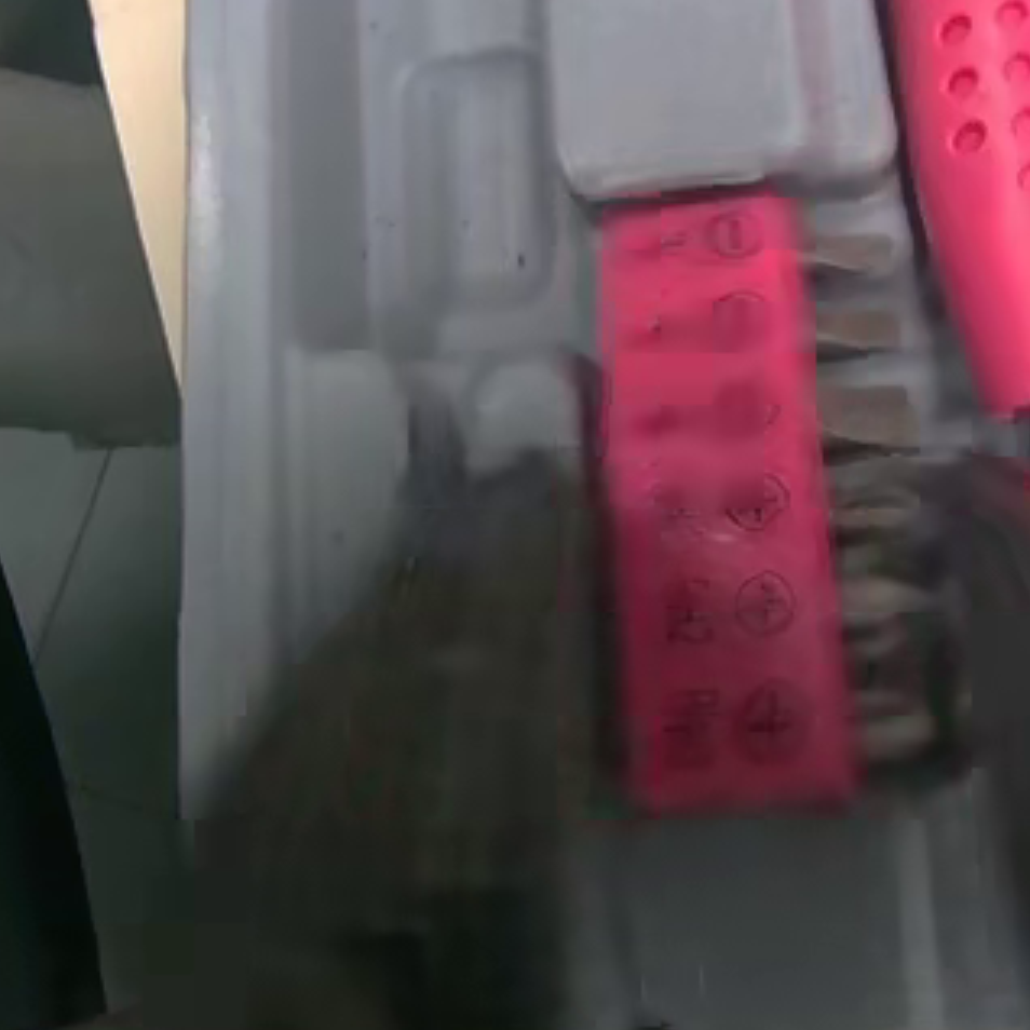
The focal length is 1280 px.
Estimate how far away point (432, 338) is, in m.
0.116
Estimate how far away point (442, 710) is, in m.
0.068
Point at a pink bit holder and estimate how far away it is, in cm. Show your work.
Pixel: (727, 552)
Edges: (690, 202), (745, 805)
Size in the image = √((745 − 690)² + (805 − 202)²) = 606 px
True size ≈ 4.7 cm
Depth = focal length × true size / size in the image = 1280 × 4.7 / 606 = 9.9 cm
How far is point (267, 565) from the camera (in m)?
0.097
